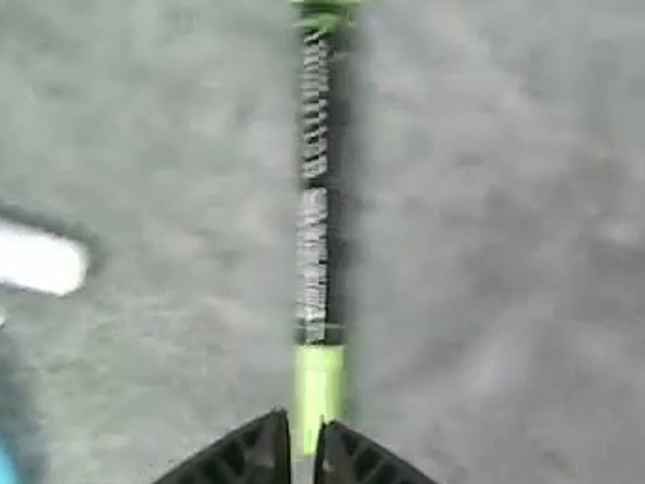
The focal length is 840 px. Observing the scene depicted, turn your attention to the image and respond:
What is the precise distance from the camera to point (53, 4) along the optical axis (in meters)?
0.195

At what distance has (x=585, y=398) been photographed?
0.202m

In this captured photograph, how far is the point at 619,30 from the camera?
0.201m

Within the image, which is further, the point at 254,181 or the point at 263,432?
the point at 254,181

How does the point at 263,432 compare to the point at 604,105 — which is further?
the point at 604,105

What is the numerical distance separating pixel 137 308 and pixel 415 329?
0.065m

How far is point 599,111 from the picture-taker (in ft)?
0.660

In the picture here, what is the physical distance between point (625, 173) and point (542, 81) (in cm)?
3.0

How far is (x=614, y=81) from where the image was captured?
0.660 ft

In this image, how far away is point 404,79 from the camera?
199 millimetres

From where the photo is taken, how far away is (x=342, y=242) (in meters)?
0.199

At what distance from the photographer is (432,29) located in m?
0.199

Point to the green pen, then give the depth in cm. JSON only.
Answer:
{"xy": [315, 179], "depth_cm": 19.9}

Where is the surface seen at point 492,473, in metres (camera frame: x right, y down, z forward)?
(0.041, 0.057, 0.201)

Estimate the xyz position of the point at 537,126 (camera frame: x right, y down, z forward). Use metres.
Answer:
(0.051, -0.027, 0.201)

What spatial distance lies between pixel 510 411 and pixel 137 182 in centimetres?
10.3

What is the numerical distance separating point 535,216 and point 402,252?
0.033 m

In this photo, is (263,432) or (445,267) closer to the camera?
(263,432)
